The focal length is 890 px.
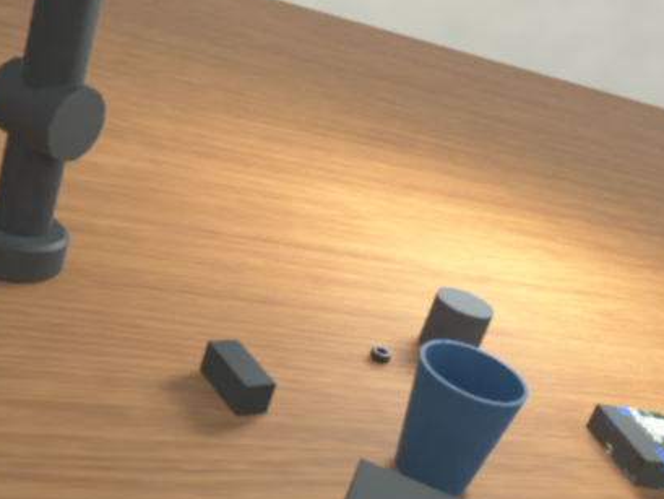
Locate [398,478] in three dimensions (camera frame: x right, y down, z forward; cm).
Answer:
(3.9, 13.5, 52.8)

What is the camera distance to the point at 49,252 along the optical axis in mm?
709

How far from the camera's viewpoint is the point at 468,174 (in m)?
1.533

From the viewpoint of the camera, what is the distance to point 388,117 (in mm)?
1753

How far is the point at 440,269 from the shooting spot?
3.471 ft

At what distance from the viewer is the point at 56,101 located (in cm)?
65.3

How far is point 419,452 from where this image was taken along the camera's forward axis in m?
0.624

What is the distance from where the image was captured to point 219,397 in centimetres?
65.5

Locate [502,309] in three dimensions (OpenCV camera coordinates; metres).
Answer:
(0.191, 0.067, 1.002)

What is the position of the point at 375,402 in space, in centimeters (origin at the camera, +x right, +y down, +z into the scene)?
(3.5, 12.3, 72.3)

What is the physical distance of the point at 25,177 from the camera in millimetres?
686

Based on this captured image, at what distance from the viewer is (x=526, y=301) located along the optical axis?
1.051 meters
